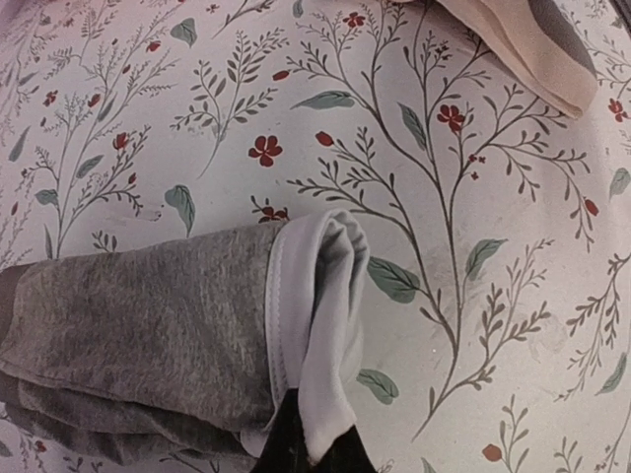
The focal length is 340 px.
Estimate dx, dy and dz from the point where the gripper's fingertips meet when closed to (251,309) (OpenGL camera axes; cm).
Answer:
(-2.2, 2.5, -2.0)

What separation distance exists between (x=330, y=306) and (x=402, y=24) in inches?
6.85

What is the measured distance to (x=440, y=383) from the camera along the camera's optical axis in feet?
0.413

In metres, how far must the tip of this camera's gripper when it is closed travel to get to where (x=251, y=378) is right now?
0.025

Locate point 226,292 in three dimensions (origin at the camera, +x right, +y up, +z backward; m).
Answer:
(-0.032, -0.022, -0.121)

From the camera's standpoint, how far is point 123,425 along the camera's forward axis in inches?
4.76

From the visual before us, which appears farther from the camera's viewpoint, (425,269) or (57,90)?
(57,90)

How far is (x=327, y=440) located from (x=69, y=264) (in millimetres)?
162

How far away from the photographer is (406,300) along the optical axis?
136 mm

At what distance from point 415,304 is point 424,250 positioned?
0.94 inches

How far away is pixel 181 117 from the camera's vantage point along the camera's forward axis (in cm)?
17.2

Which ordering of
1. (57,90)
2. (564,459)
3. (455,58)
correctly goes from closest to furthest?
(564,459) → (455,58) → (57,90)

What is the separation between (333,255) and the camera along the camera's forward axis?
0.117 meters

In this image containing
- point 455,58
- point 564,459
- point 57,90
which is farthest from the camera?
point 57,90

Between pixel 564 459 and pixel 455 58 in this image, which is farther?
pixel 455 58

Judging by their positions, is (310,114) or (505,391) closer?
(505,391)

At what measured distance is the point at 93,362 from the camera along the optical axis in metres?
0.123

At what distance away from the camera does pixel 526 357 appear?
0.123 m

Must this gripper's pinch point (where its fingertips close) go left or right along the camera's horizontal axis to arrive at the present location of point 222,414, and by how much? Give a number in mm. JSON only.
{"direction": "left", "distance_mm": 33}

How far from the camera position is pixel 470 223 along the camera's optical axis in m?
0.141

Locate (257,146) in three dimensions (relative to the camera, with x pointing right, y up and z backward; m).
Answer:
(-0.027, 0.043, -0.161)

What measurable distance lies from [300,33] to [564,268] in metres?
0.195

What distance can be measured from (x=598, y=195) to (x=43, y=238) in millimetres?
326

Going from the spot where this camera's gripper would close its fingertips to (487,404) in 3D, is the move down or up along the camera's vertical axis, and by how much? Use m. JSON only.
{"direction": "down", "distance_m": 0.024}

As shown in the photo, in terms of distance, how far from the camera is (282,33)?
181 mm

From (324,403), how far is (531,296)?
11.1 cm

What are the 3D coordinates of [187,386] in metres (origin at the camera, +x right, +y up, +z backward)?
(-0.047, -0.058, -0.112)
